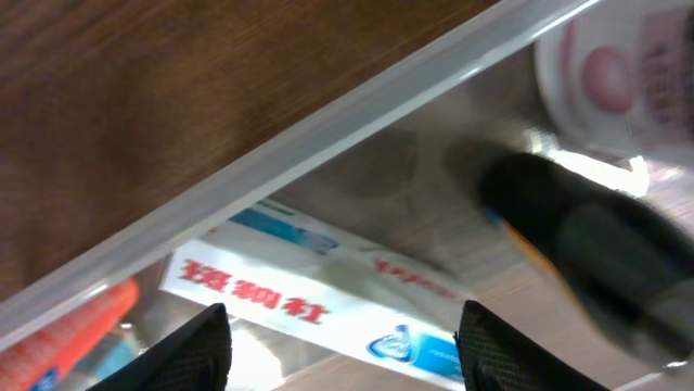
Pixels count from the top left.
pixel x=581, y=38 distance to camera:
4 inches
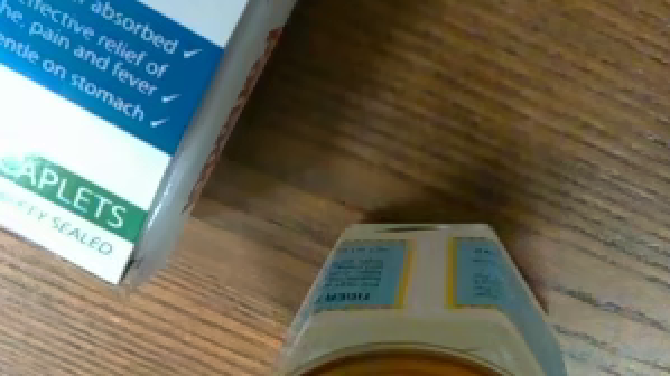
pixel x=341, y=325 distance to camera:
3 inches
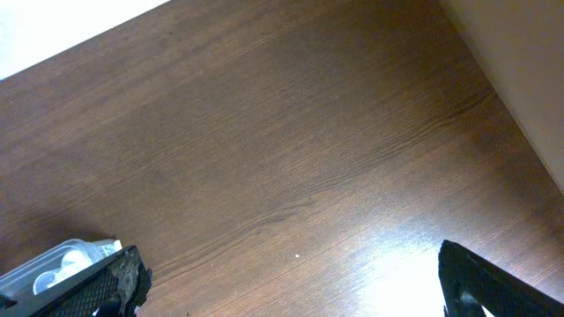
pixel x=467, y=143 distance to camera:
19 inches
